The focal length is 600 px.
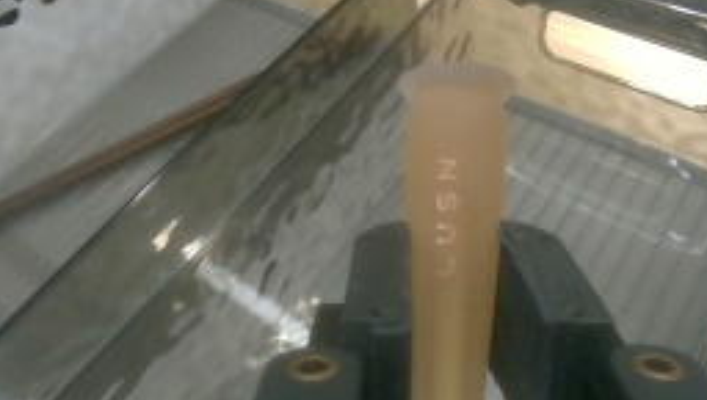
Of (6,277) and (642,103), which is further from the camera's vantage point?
(6,277)

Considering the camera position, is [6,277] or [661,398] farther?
[6,277]

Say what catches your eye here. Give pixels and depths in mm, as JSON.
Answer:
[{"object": "handle", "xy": [451, 299], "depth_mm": 83}]

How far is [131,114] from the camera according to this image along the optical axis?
34.8cm

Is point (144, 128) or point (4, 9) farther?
point (144, 128)

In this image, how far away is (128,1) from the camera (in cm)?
35.4

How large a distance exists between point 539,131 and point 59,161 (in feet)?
0.832

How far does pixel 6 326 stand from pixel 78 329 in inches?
0.97

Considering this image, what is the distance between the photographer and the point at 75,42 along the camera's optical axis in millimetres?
339

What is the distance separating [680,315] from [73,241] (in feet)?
0.911

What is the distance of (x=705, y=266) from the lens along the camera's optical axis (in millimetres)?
241

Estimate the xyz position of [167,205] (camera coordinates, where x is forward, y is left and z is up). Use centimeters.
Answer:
(22.3, 6.7, -0.2)

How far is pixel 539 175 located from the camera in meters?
0.283

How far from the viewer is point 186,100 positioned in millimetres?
349

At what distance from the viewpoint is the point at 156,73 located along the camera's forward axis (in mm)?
366

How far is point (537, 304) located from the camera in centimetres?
7.2

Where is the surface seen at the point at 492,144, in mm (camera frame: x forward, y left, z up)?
(83, -20, 8)

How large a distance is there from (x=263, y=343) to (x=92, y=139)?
16.6 centimetres
